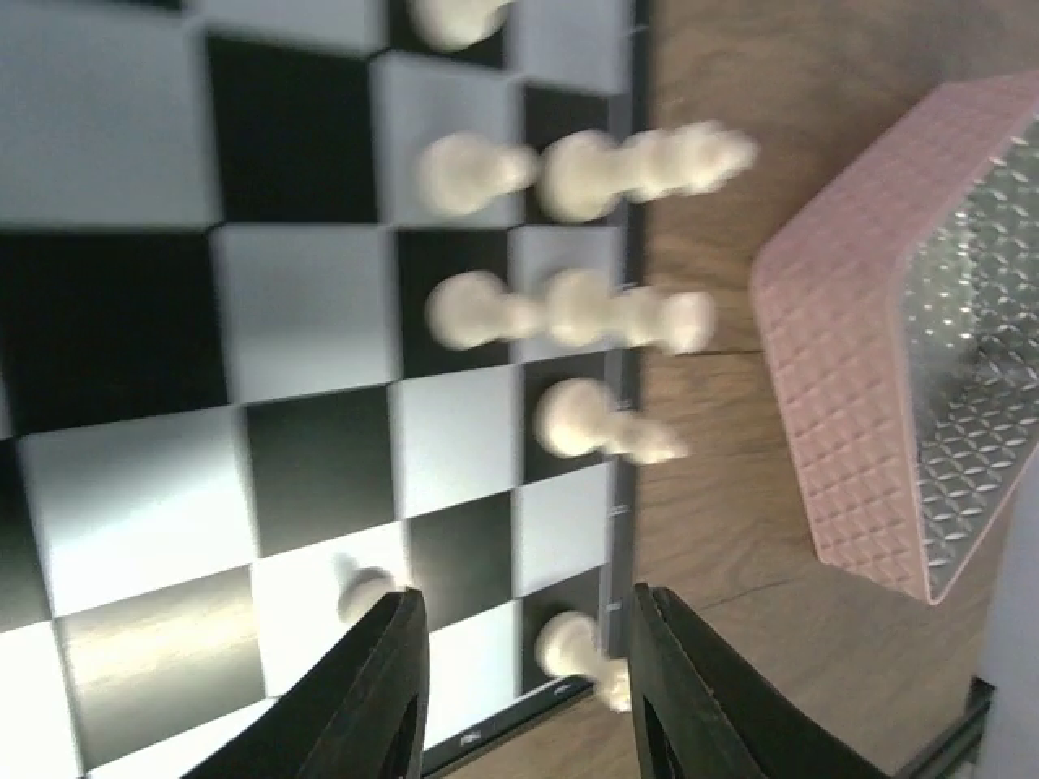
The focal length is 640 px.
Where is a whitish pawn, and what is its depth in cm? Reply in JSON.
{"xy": [452, 25], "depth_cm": 12.6}
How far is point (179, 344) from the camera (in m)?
0.109
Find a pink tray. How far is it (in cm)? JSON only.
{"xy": [896, 291], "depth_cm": 19.2}
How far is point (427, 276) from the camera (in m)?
0.134
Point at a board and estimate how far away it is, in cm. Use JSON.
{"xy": [239, 426], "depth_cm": 11.7}
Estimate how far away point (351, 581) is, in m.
0.138
